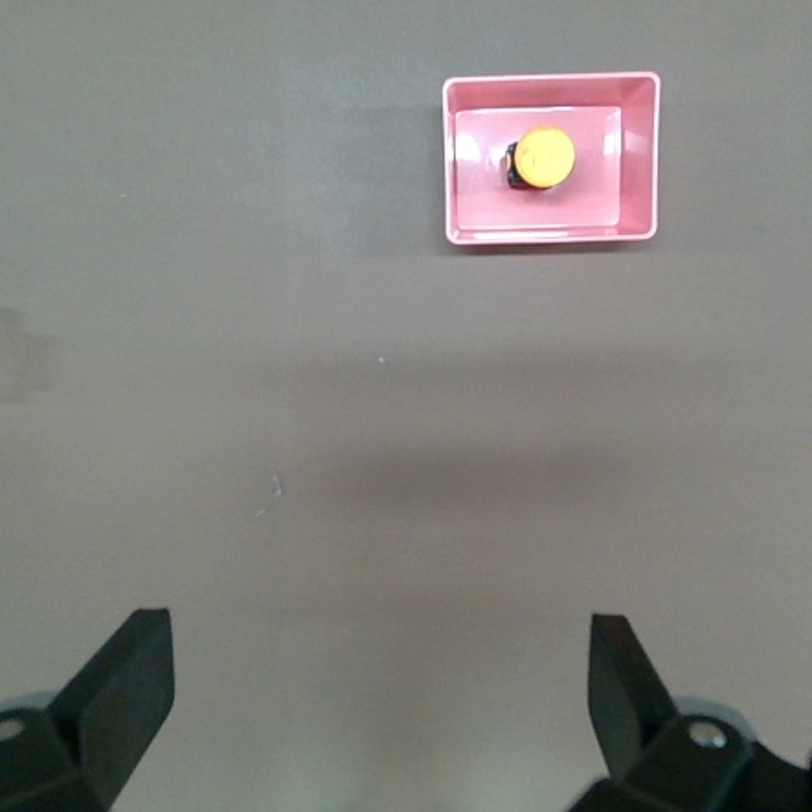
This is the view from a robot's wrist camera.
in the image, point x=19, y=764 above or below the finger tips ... Below
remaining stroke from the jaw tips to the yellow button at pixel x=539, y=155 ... 32.1 centimetres
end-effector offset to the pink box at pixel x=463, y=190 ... Right: 3.7 centimetres, then up: 15.6 centimetres, then forward: 40.4 centimetres
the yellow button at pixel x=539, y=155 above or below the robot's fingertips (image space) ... Above
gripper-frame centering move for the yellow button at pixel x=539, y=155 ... Right: 8.2 centimetres, then up: 16.7 centimetres
